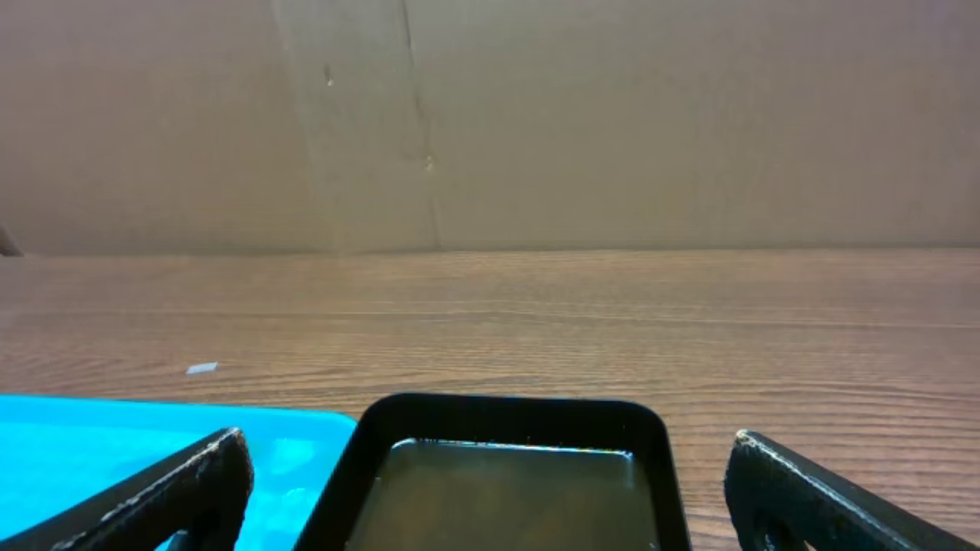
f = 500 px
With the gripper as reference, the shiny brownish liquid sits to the left.
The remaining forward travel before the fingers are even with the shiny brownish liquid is 14.8 cm.
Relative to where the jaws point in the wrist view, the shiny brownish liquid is 18.0 cm down.
